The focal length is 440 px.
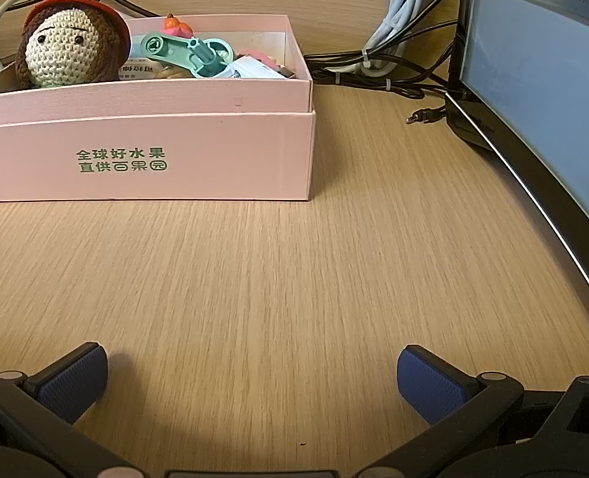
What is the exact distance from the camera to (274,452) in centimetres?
12.4

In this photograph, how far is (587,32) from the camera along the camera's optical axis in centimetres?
16.2

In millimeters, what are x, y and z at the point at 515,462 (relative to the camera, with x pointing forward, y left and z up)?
(58, -36, -35)

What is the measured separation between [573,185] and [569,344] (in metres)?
0.077

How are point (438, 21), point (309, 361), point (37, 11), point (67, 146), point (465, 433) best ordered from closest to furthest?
point (465, 433), point (309, 361), point (67, 146), point (37, 11), point (438, 21)

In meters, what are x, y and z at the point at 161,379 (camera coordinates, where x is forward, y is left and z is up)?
(0.141, 0.045, -0.048)

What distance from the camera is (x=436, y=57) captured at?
14.67 inches

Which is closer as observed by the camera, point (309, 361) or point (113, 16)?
point (309, 361)

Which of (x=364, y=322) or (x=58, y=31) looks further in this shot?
(x=58, y=31)

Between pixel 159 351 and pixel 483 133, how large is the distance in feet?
0.802

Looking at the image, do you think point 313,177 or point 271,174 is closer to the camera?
point 271,174

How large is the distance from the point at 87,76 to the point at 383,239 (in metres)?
0.194

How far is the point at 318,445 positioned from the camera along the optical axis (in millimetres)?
127

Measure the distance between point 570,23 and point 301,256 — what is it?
0.184 meters

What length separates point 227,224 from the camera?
8.35 inches

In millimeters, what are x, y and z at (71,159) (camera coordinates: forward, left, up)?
(202, 112, 41)

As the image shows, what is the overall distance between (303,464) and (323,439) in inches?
0.42

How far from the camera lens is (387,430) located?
132 millimetres

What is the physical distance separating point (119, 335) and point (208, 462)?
0.201 feet

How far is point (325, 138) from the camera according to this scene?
0.296m

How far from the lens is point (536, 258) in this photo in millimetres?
209

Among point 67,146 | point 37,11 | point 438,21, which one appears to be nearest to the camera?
point 67,146

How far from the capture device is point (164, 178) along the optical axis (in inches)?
8.50
